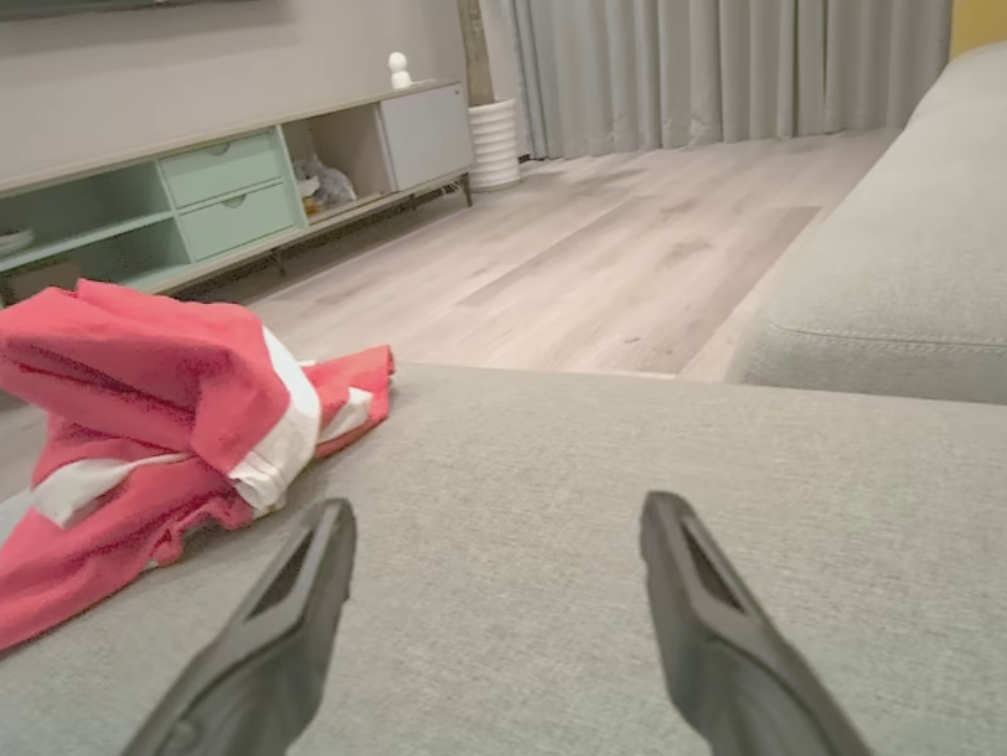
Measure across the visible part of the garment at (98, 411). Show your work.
Real size ≈ 13.9 cm
Edge pixels: (36, 295), (175, 556)
Apparent size = √((175 − 36)² + (556 − 295)²) = 296 px
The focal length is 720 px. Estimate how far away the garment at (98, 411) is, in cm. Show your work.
Distance from the camera = focal length × real size / apparent size = 720 × 13.9 / 296 = 33.8 cm
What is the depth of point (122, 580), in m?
0.314
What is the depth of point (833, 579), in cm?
23.4
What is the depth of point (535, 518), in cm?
29.9
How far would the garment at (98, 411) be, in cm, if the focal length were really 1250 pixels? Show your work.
Distance from the camera = focal length × real size / apparent size = 1250 × 13.9 / 296 = 58.7 cm
